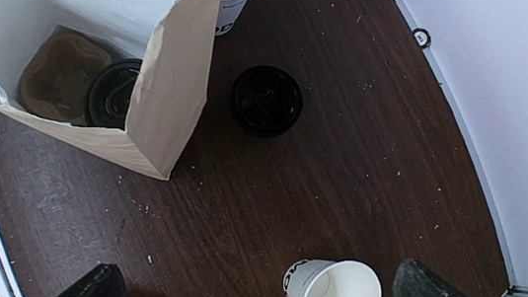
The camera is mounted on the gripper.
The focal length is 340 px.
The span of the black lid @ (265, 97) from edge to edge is nine centimetres.
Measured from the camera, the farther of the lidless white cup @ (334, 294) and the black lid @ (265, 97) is the black lid.
